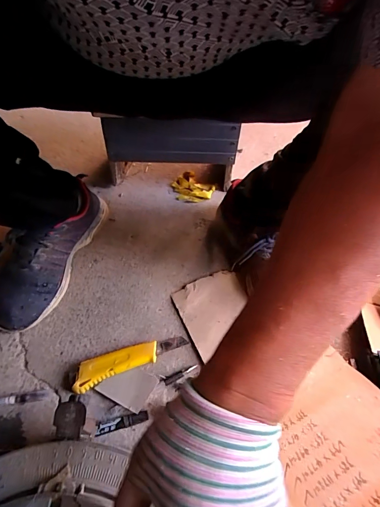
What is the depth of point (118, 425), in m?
0.443
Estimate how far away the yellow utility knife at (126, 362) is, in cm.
50.1
